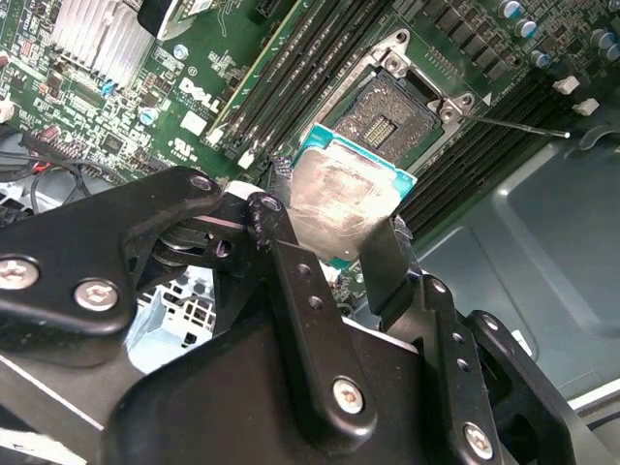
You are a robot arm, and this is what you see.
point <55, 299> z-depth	6 centimetres.
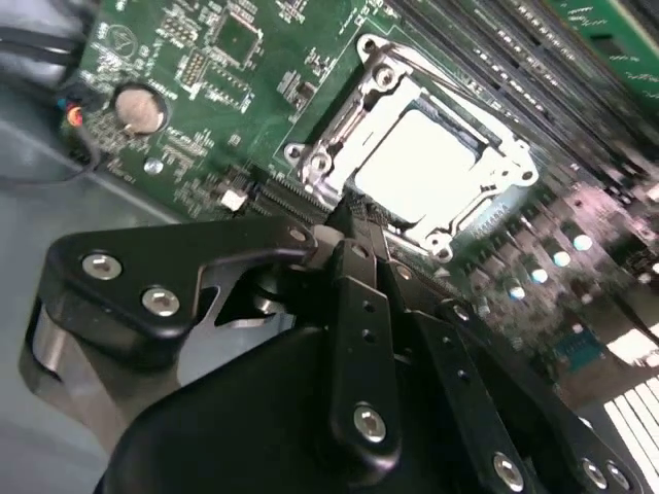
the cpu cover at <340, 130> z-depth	18 centimetres.
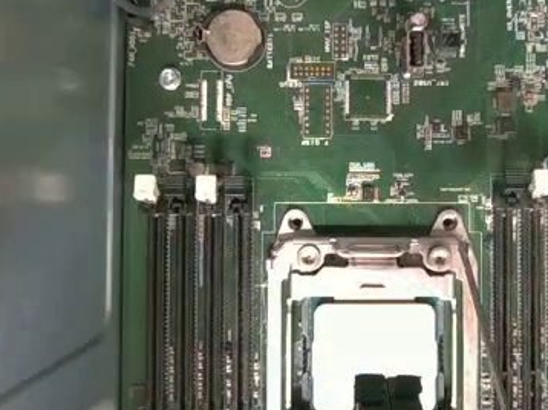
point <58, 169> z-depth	19 centimetres.
